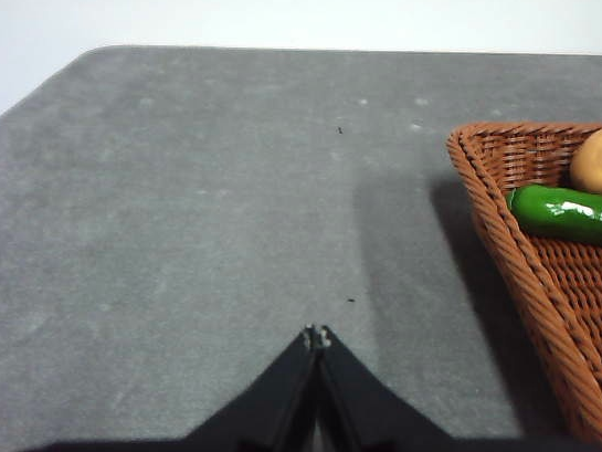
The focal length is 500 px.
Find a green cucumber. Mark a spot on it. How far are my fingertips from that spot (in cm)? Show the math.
Where the fingertips would meet: pixel (320, 362), depth ~ 12.3 cm
Green cucumber: pixel (547, 212), depth ~ 31.8 cm
Ahead = object depth - fingertip depth = 31.8 - 12.3 = 19.5 cm
Right of the fingertips ~ 14.4 cm
Down from the fingertips ~ -4.8 cm
Total distance = sqrt(ahead**2 + right**2 + down**2) = sqrt(19.5**2 + 14.4**2 + (-4.8)**2) = 24.7 cm
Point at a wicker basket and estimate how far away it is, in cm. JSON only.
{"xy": [589, 301], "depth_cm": 28.5}
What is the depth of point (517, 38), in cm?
70.6
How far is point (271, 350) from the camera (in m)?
0.264
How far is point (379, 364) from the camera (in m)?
0.259
